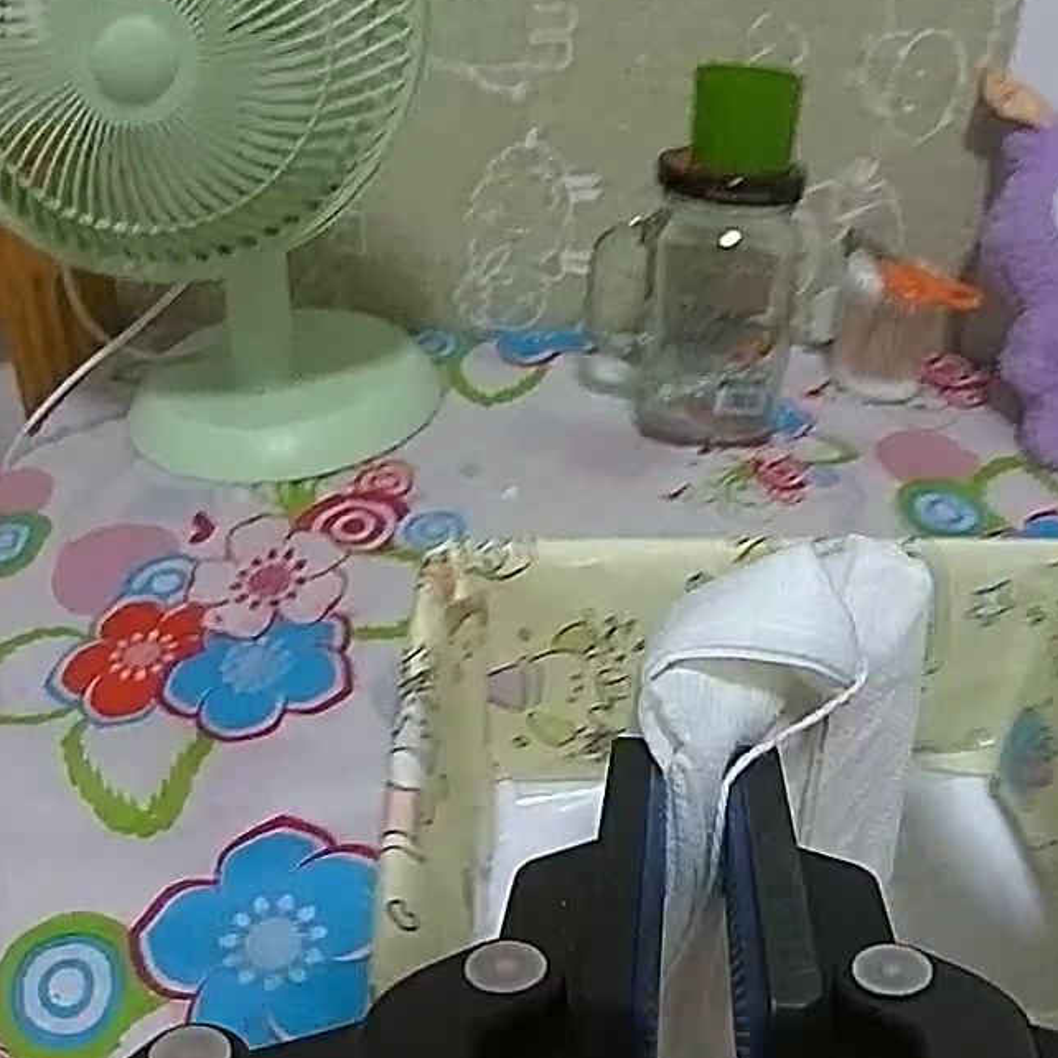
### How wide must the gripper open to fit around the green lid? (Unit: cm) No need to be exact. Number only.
5

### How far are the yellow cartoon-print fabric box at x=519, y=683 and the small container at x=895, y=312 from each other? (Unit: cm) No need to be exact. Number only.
34

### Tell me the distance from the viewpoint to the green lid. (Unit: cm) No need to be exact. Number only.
43

